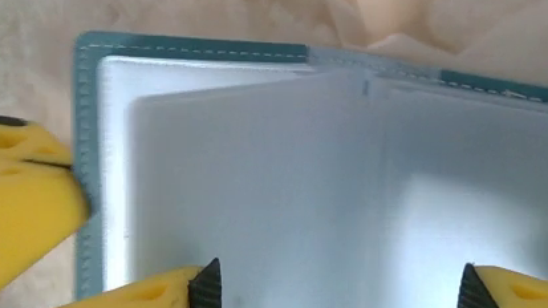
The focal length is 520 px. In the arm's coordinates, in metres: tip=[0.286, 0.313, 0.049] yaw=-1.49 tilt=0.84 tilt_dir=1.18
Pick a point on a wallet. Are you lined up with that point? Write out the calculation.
Wallet: pixel (342, 178)
Spot straight below the gripper: (452, 235)
Error right in the image ≈ -0.025 m
Error up in the image ≈ 0.010 m
Image right, in the arm's axes = (cos(yaw), sin(yaw)) = (cos(-1.49), sin(-1.49)) = (0.081, -0.997)
Image up, in the arm's axes = (-sin(yaw), cos(yaw)) = (0.997, 0.081)
Move = error right × image right + error up × image up = -0.025 × (0.081, -0.997) + 0.010 × (0.997, 0.081) = (0.008, 0.026) m
New position = tip + move = (0.286, 0.313) + (0.008, 0.026) = (0.294, 0.339) m
Length of the move = √(0.008² + 0.026²) = 0.027 m
Lined up (within 0.02 m)? 0.027 ≥ 0.02, so no
